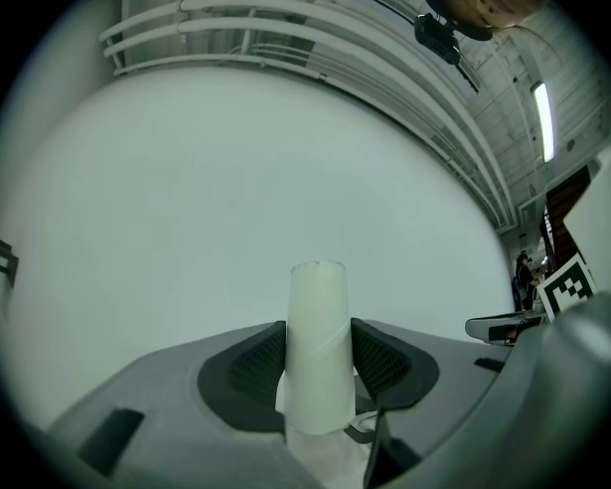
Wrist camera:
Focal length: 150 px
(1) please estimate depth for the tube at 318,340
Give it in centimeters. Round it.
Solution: 9
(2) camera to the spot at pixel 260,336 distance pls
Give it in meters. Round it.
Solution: 0.08
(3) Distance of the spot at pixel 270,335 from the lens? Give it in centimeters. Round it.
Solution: 8
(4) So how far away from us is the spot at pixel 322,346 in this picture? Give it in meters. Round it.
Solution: 0.09
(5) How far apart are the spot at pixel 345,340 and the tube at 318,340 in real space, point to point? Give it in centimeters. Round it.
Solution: 2
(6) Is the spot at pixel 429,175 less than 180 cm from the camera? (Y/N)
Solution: Y
